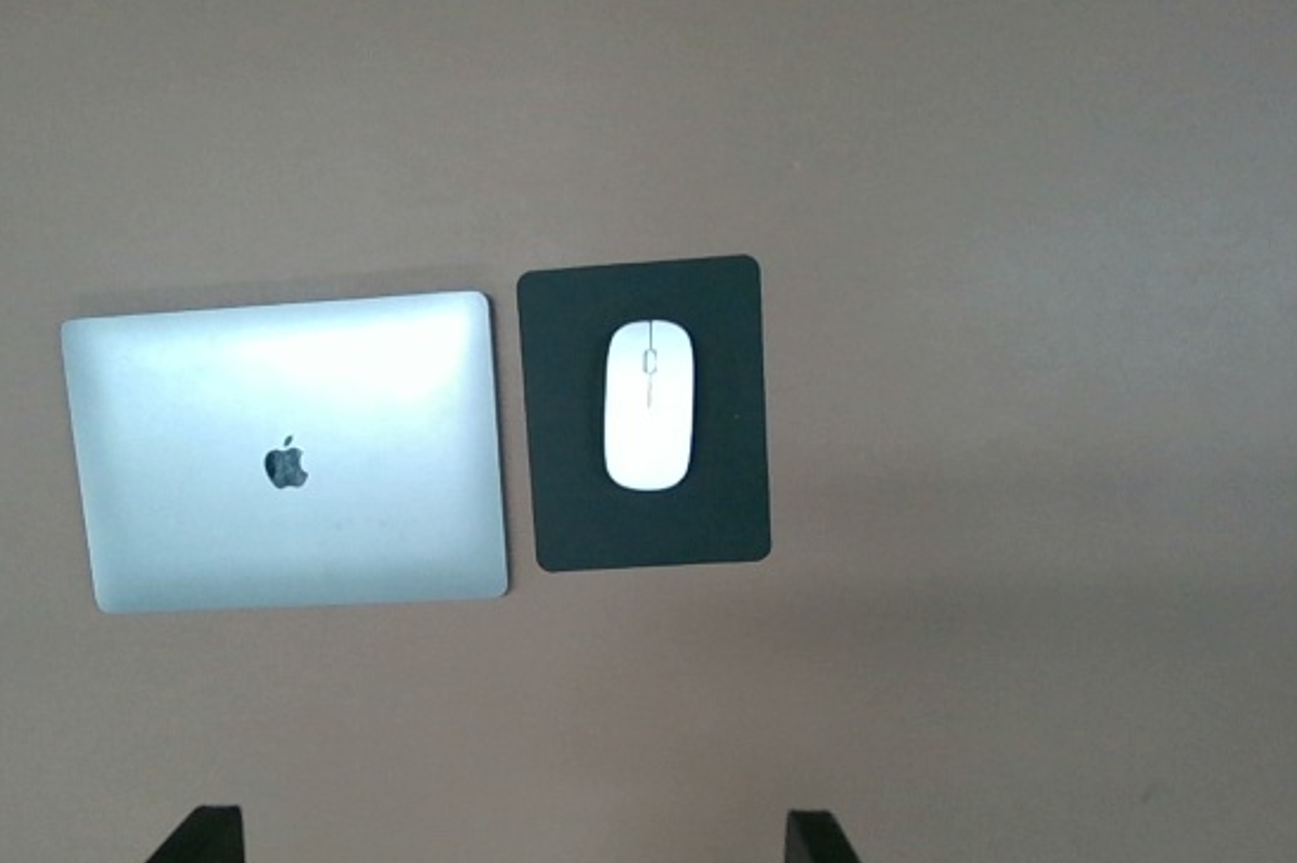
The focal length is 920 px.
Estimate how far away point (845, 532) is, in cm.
63.9
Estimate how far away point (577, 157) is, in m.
0.61
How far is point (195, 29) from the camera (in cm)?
61.4
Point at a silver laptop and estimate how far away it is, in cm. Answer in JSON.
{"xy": [297, 454], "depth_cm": 64.5}
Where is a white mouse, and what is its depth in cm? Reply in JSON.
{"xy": [650, 363], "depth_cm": 60.8}
